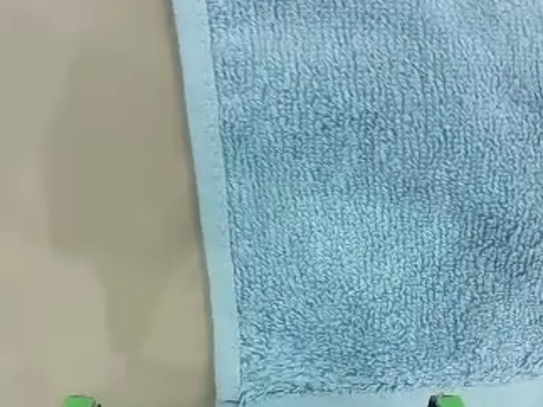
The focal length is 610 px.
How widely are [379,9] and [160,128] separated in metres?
0.059

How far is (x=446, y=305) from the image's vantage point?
0.163 m

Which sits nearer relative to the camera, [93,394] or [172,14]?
[172,14]

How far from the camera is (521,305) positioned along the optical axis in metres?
0.165

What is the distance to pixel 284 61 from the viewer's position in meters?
0.141

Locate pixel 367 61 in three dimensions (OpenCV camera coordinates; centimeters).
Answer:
(2.3, -3.4, 14.3)

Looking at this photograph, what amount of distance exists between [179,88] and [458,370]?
111mm

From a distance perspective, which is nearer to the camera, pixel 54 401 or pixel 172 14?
pixel 172 14

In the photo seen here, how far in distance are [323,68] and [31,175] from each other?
7.6 centimetres

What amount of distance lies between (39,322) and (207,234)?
0.174 feet

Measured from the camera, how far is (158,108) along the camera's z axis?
0.467 feet

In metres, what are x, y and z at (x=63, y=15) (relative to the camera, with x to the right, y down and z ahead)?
(-0.048, -0.045, 0.134)

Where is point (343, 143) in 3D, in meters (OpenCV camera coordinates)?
(0.018, -0.015, 0.148)

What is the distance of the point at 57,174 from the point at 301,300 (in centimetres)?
7.0

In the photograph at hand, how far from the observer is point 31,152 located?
14.3 cm

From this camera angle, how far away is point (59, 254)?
0.151m

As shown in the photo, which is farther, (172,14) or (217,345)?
(217,345)

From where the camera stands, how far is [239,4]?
13.7 centimetres

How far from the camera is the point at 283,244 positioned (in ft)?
0.506

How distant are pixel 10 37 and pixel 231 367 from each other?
0.341ft

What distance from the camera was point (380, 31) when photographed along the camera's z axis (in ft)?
0.462
